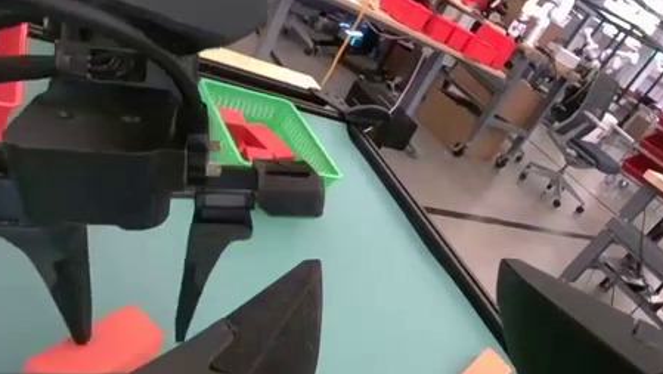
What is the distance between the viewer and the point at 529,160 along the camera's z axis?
12.982ft

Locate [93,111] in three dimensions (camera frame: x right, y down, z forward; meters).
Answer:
(-0.086, -0.027, 0.180)

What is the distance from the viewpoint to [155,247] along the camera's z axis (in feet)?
1.186

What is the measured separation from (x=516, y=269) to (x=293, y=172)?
6.12 inches

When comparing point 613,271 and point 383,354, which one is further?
point 613,271

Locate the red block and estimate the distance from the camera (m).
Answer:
[96, 345], 0.252 m

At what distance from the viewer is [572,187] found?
12.200 feet

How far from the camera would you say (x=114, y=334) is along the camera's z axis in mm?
260

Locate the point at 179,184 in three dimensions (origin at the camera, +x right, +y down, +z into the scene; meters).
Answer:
(-0.058, -0.001, 0.188)

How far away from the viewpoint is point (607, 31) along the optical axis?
13.044 ft

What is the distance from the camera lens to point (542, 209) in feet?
11.574

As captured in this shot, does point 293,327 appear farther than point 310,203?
No

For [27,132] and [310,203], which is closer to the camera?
[27,132]

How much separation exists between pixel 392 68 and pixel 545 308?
3816 millimetres

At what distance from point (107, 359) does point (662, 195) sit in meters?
2.524

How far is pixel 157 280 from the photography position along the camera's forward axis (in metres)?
0.338

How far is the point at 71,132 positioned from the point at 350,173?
0.453 meters

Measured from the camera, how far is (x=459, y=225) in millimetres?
2645
